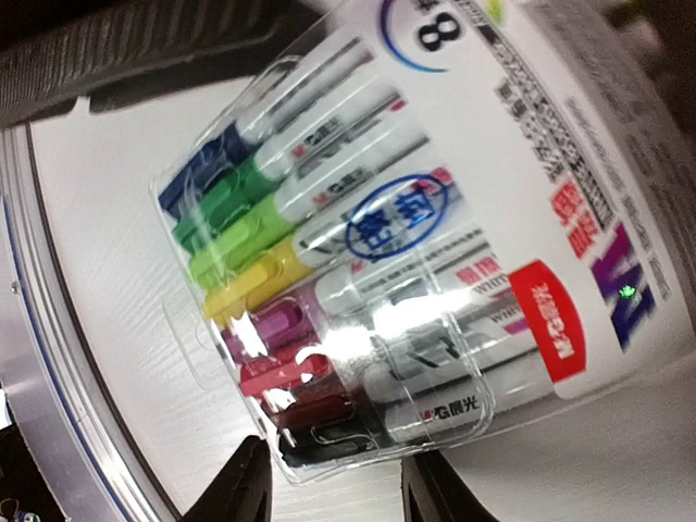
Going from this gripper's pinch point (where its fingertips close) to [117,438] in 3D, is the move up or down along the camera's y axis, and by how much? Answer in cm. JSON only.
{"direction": "down", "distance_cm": 5.7}

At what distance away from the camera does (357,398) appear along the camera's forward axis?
0.08 m

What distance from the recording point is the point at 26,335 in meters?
0.25

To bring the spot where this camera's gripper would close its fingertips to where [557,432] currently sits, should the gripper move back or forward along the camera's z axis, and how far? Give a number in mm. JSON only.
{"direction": "back", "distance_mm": 20}

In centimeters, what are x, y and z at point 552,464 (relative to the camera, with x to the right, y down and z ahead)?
(5.4, 5.1, 7.4)

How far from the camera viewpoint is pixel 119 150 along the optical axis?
14.3 cm

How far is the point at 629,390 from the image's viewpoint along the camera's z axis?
0.207 feet

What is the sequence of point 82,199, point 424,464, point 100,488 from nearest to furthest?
point 424,464 < point 82,199 < point 100,488

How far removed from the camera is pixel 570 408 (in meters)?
0.07

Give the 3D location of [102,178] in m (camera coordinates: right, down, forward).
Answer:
(-0.115, -0.040, 0.153)

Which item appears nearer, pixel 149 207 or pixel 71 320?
pixel 149 207

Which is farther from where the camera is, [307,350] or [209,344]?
[209,344]

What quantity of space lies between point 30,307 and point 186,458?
0.18 metres

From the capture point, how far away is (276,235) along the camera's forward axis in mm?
83

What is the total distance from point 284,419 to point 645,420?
3.58 inches

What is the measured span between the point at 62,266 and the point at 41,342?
0.08 metres

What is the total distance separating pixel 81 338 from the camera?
19.3 cm

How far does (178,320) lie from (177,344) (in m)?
0.01

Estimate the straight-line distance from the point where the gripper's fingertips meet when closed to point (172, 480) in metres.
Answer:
0.14

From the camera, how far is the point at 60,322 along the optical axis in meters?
0.19

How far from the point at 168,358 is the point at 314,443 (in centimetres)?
8.8

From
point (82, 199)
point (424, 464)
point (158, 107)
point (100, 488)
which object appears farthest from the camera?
point (100, 488)

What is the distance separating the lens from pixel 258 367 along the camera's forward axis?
0.09 meters

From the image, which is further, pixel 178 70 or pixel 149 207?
pixel 149 207

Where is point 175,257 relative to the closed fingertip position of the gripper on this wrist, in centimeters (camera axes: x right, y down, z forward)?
(-6.3, -5.3, 3.6)

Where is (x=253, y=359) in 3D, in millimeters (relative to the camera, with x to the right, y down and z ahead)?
(-22, 25, 92)

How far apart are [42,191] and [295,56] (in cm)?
23.9
